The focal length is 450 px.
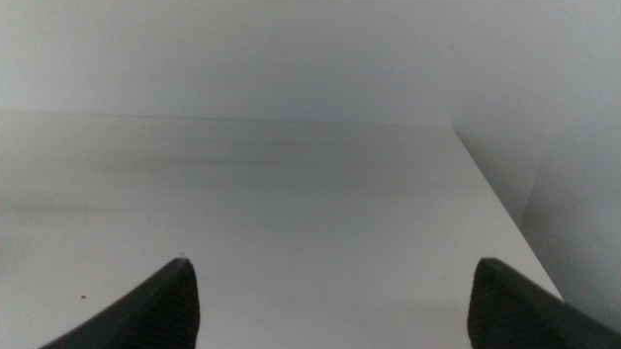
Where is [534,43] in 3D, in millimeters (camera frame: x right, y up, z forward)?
(293, 172, 592)

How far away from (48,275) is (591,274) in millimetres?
602

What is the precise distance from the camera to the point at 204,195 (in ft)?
1.51

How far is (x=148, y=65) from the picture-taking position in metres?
0.60

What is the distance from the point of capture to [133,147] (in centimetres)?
55.4

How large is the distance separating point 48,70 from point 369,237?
49.5 cm

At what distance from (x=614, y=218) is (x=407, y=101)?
28.8 centimetres

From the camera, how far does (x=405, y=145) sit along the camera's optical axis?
1.967 ft

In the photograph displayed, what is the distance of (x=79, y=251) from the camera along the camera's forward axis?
37.4 cm

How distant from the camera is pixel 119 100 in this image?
626mm

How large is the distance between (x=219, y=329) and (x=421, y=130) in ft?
1.45

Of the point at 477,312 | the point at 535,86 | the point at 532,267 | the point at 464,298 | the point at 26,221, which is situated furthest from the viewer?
the point at 535,86

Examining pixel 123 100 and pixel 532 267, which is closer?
pixel 532 267

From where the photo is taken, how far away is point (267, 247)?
39.0 centimetres

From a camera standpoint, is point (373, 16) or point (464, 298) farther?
point (373, 16)

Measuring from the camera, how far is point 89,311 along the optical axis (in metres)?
0.32

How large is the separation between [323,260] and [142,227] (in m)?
0.17

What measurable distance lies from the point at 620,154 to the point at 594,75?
0.11 metres

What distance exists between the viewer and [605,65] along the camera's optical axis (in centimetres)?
55.2

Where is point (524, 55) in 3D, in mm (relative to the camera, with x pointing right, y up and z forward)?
(285, 158, 601)

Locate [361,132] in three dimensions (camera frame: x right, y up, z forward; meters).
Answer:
(0.072, 0.058, 0.629)

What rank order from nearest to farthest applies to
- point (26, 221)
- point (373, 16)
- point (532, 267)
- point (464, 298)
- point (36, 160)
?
point (464, 298) < point (532, 267) < point (26, 221) < point (36, 160) < point (373, 16)

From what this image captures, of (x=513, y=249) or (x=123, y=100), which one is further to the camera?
(x=123, y=100)
